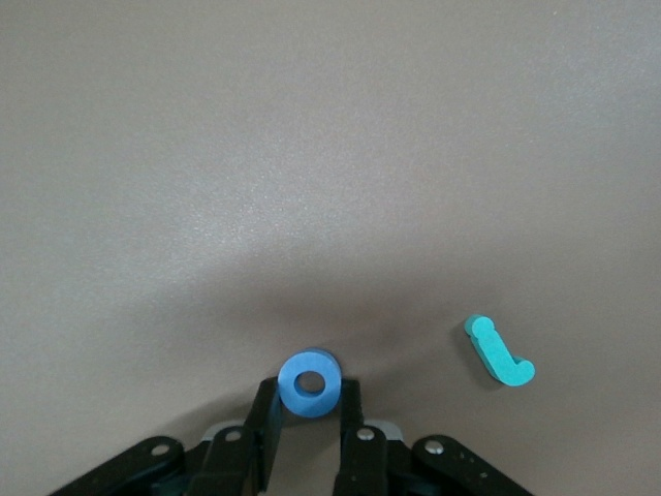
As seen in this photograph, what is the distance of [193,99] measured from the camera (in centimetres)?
15.8

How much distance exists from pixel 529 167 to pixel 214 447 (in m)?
0.159

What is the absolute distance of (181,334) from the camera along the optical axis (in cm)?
15.6

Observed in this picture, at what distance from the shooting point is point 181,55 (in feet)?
0.519

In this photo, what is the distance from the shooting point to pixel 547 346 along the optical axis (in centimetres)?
16.9

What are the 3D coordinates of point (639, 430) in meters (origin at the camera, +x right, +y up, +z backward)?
(0.132, -0.076, -0.171)

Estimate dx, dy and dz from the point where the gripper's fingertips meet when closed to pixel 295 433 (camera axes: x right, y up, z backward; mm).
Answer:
(-5, -10, 5)

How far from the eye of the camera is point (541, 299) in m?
0.169

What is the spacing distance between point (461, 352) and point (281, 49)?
0.145 meters

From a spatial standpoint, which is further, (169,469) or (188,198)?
(188,198)

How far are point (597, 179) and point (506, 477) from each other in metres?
0.135

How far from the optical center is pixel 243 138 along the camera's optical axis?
0.160m

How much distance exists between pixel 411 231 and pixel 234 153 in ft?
0.256

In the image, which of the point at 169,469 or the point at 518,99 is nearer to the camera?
the point at 169,469

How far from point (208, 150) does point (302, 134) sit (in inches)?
1.49

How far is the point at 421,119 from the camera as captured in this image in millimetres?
166

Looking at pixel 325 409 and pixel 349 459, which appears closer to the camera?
pixel 349 459

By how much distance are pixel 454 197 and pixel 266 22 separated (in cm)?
10.5

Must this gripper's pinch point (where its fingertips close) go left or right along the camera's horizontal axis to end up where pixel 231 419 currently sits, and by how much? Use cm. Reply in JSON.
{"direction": "left", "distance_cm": 3.0}

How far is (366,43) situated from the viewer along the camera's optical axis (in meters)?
0.164

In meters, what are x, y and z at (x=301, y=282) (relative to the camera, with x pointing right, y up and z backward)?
(-0.013, -0.012, -0.160)

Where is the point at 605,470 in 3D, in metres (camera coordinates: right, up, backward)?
(0.116, -0.093, -0.169)

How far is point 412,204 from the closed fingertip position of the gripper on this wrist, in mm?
93

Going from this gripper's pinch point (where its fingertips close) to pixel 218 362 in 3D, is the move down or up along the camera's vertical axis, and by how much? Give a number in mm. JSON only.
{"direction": "up", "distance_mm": 19}

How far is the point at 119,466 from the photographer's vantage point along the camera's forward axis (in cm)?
10.2
